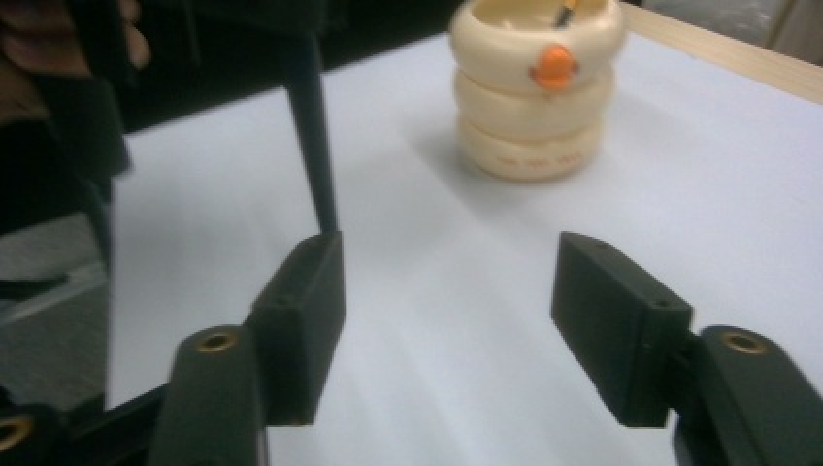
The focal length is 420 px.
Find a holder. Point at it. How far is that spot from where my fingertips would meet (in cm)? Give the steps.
Where the fingertips would meet: at (444, 257), depth ≈ 11.2 cm
Holder: at (538, 88), depth ≈ 23.4 cm
Ahead = object depth − fingertip depth = 23.4 − 11.2 = 12.2 cm
Right of the fingertips ≈ 6.2 cm
Down from the fingertips ≈ -8.7 cm
Distance = √(ahead² + right² + down²) = √(12.2² + 6.2² + (-8.7)²) = 16.2 cm
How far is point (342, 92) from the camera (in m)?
0.406
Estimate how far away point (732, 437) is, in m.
0.051
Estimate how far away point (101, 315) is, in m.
1.102
